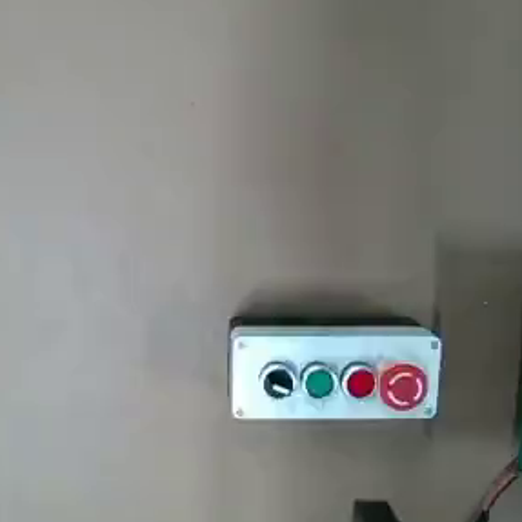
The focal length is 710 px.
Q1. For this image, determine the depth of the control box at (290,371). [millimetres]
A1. 574 millimetres

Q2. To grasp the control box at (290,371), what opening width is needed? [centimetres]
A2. 7.6 centimetres

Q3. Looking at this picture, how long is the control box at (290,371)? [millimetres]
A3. 171 millimetres

